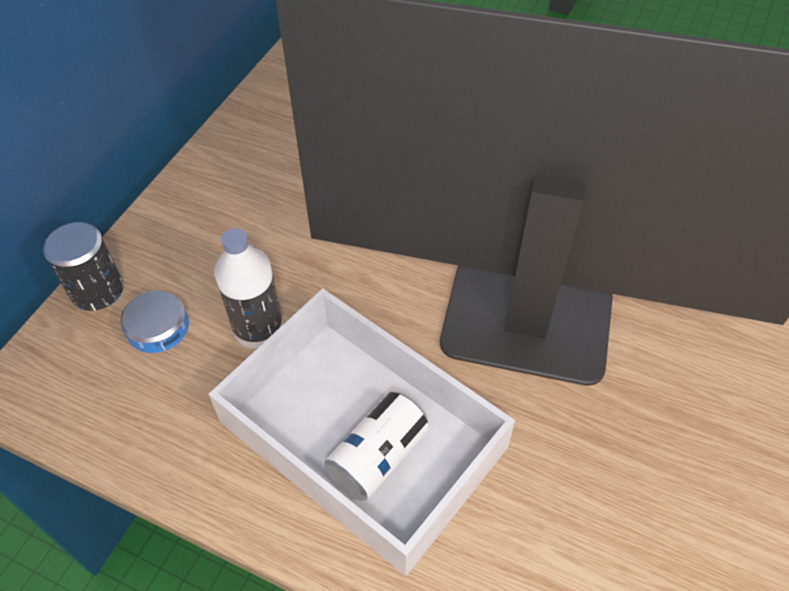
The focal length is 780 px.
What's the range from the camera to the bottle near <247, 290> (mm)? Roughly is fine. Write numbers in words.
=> Nine hundred thirty-six millimetres.
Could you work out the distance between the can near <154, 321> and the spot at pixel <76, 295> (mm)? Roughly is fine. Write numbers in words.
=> One hundred nineteen millimetres.
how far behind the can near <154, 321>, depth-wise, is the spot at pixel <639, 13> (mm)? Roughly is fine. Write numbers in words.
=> One thousand seven hundred thirteen millimetres.
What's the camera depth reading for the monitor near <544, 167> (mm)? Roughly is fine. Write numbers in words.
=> Eight hundred twenty-eight millimetres.
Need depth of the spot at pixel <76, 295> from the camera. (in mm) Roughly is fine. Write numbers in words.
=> One thousand forty-four millimetres.
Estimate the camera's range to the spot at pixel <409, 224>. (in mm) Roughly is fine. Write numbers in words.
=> Nine hundred fifty-four millimetres.
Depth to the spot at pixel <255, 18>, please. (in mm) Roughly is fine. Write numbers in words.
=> One thousand four hundred thirty-five millimetres.
